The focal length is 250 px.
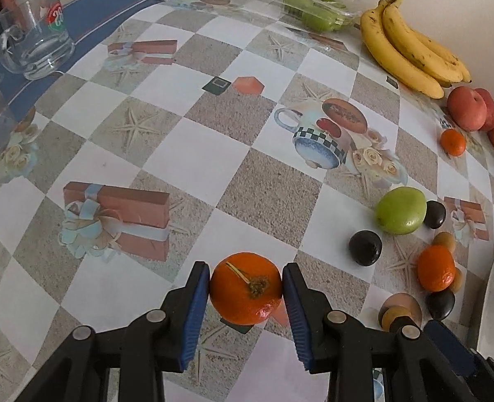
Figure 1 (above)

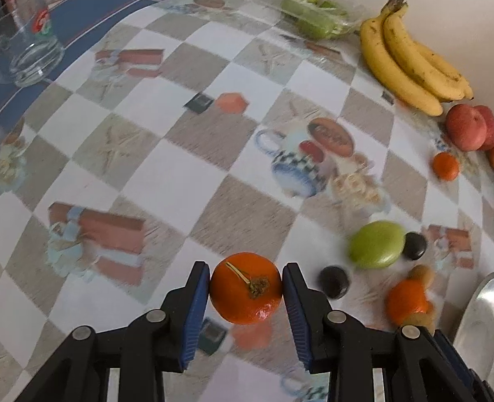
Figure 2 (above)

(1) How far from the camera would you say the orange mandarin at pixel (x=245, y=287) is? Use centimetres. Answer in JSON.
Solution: {"estimate_cm": 10.6}
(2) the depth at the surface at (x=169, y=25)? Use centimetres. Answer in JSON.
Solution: {"estimate_cm": 26.2}
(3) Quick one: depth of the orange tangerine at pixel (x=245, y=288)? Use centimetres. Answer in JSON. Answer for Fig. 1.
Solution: {"estimate_cm": 10.5}
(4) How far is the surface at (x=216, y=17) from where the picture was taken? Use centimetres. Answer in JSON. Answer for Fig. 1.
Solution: {"estimate_cm": 28.2}
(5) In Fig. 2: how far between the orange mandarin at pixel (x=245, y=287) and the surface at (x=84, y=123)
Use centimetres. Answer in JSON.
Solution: {"estimate_cm": 21.9}
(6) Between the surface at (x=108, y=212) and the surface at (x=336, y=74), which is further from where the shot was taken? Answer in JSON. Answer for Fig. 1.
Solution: {"estimate": "surface at (x=336, y=74)"}
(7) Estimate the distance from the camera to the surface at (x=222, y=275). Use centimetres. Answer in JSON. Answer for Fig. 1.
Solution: {"estimate_cm": 10.9}
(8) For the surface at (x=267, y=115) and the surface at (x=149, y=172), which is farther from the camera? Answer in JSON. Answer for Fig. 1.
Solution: {"estimate": "surface at (x=267, y=115)"}
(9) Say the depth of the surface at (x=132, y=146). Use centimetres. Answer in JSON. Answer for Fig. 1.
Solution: {"estimate_cm": 19.3}
